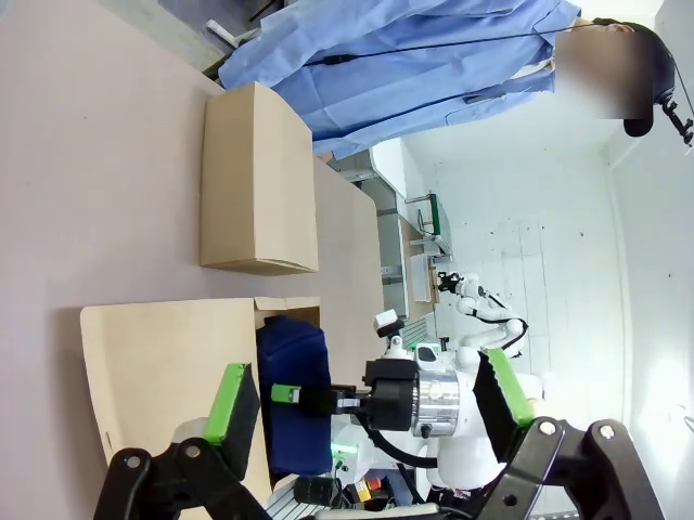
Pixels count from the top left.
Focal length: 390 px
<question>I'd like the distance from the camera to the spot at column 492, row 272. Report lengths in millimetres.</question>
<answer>3483 mm.</answer>
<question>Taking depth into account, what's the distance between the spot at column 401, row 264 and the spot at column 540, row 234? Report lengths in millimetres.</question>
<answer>1985 mm.</answer>
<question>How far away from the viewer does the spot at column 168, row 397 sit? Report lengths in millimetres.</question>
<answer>322 mm.</answer>
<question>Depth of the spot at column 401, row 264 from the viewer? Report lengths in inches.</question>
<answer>83.3 in.</answer>
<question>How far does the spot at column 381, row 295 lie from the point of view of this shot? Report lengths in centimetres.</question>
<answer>122.1 cm.</answer>
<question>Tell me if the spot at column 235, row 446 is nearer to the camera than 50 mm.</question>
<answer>No.</answer>
